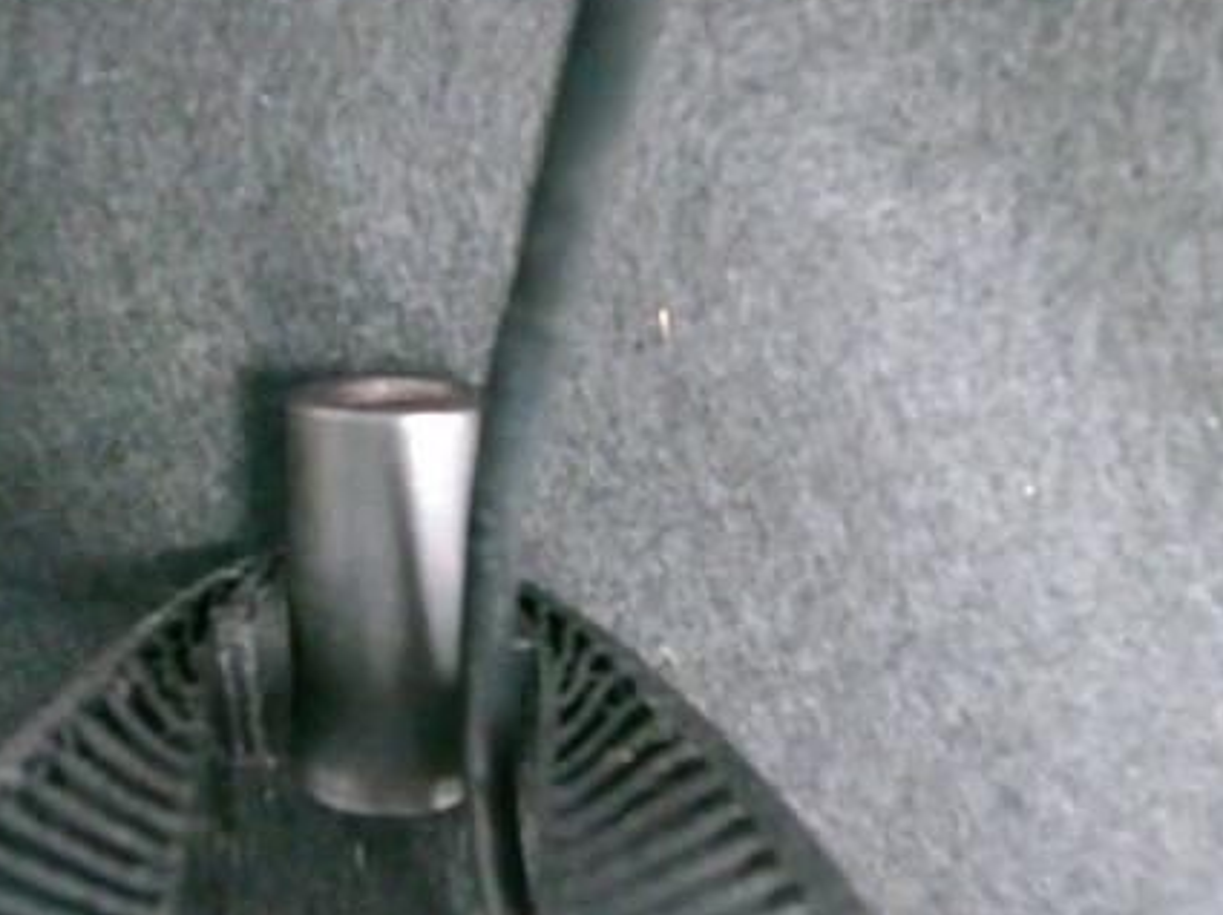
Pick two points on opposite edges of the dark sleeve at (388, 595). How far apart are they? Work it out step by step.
Physical size: about 1.7 cm
Edges: (288, 593), (463, 597)
Size in the image = sqrt((463 - 288)^2 + (597 - 593)^2) = 175 px
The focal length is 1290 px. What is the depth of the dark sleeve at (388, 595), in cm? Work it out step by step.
Depth = focal length * physical size / size in the image = 1290 * 1.7 / 175 = 12.5 cm
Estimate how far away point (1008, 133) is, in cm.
15.0
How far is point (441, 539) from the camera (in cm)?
12.3
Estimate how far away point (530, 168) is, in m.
0.143
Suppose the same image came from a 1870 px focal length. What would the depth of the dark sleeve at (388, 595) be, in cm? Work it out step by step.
Depth = focal length * physical size / size in the image = 1870 * 1.7 / 175 = 18.2 cm
